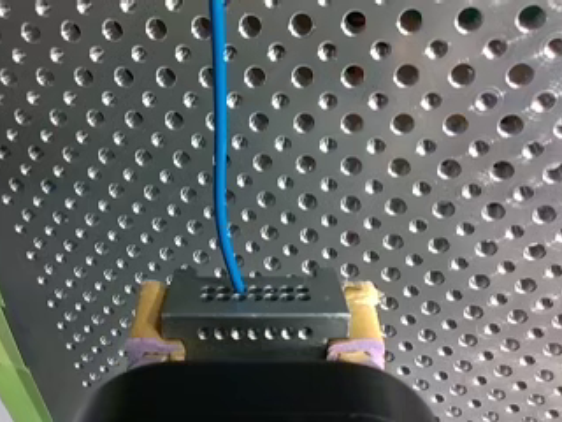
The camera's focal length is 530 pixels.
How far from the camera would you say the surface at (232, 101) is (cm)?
The camera is separated from the surface at (232, 101) by 23.1 cm.

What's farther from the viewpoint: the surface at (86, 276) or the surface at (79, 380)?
For the surface at (86, 276) versus the surface at (79, 380), the deeper object is the surface at (79, 380).

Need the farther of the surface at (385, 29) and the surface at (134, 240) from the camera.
Between the surface at (385, 29) and the surface at (134, 240), the one lying at greater depth is the surface at (134, 240).

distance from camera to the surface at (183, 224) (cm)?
Along the camera's viewing axis, the surface at (183, 224) is 27.3 cm out.

